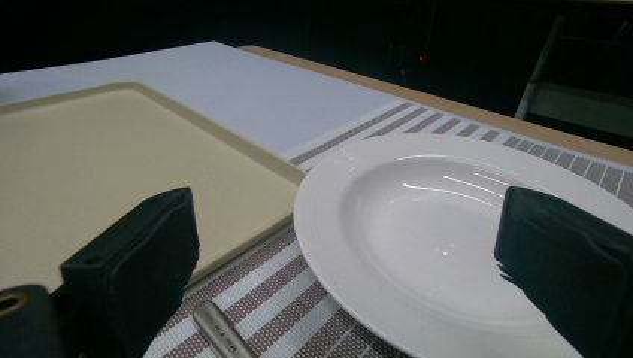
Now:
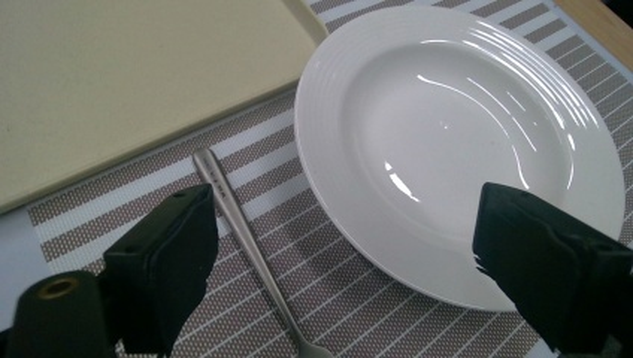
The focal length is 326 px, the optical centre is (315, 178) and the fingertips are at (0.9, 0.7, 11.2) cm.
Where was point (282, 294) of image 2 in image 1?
out of view
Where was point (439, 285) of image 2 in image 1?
out of view
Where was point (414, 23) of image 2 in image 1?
[388, 147]
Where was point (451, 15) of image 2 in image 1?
[419, 136]
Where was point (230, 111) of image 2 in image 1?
[227, 257]
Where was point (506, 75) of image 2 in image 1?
[483, 168]
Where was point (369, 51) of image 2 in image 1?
[352, 173]
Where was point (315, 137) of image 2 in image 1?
[324, 251]
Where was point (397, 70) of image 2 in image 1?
[384, 185]
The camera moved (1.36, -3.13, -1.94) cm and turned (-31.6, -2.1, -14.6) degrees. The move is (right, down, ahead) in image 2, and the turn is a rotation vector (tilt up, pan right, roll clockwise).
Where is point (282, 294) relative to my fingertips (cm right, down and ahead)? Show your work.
In image 1: out of view, so can't triangulate
Estimated depth ~ 17.7 cm
Right of the camera = (x - centre x) * depth / focal length = (282 - 315) * 17.7 / 326 = -1.8 cm
Down from the camera = (y - centre y) * depth / focal length = (294 - 178) * 17.7 / 326 = 6.3 cm
From the fingertips = (right, down, depth) - fingertips = (-1.8, 6.3, 17.7) - (0.9, 0.7, 11.2) = (-2.7, 5.6, 6.5) cm
Would the fingertips close on that exact spot? no
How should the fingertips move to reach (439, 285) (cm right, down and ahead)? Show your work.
In image 1: out of view, so can't triangulate
Estimated depth ~ 16.0 cm
Right of the camera = (x - centre x) * depth / focal length = (439 - 315) * 16.0 / 326 = 6.1 cm
Down from the camera = (y - centre y) * depth / focal length = (285 - 178) * 16.0 / 326 = 5.3 cm
From the fingertips = (right, down, depth) - fingertips = (6.1, 5.3, 16.0) - (0.9, 0.7, 11.2) = (5.2, 4.6, 4.8) cm
Would the fingertips close on that exact spot? no
